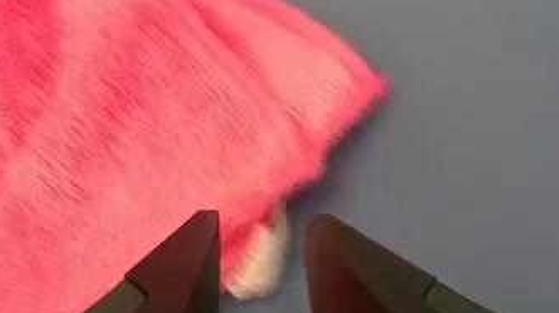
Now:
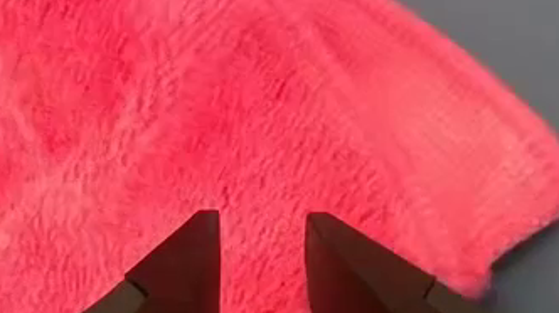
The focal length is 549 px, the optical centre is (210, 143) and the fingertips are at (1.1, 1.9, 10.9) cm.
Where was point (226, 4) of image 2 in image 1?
[133, 4]
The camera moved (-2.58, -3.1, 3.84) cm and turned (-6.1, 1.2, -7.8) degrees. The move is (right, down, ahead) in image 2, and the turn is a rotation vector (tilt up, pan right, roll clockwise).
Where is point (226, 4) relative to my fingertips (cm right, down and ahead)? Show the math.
Same point in image 1: (133, 4)
Lens distortion: small
Without the rotation = (133, 4) rotated by (6.1, -1.2, 7.8) degrees = (143, -71)
Parallax in x = 143 - 226 = -83 px
Pixels from centre = 143 - 210 = -67 px
Depth = (focal length * move right - pixels from centre * move ahead) / parallax = (549 * (-2.58) - (-67) * 3.84) / (-83) = (-1416.42 - (-257.28)) / (-83) = -1159.14 / (-83) = 14.0 cm
Right of the camera = (x - centre x) * depth / focal length = (226 - 210) * 14.0 / 549 = 0.4 cm
Down from the camera = (y - centre y) * depth / focal length = (4 - 143) * 14.0 / 549 = -3.5 cm
From the fingertips = (right, down, depth) - fingertips = (0.4, -3.5, 14.0) - (1.1, 1.9, 10.9) = (-0.7, -5.4, 3.1) cm
Between the fingers? no
